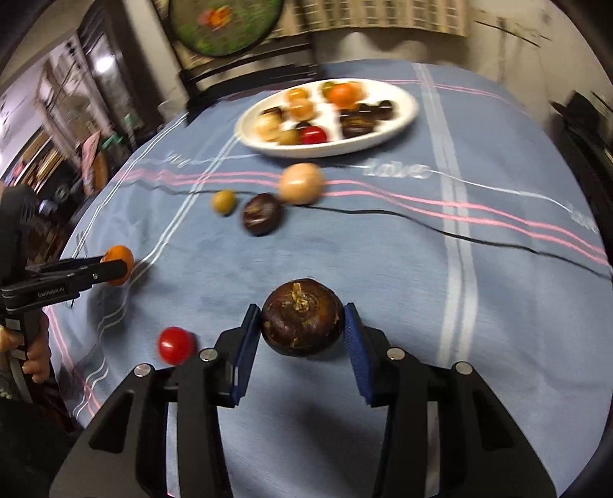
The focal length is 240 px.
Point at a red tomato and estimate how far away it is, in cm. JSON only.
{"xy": [176, 345], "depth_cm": 14.7}
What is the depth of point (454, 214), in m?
0.171
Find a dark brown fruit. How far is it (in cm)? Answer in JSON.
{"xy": [303, 317], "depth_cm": 10.5}
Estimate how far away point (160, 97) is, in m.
1.187
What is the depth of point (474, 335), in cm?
11.7
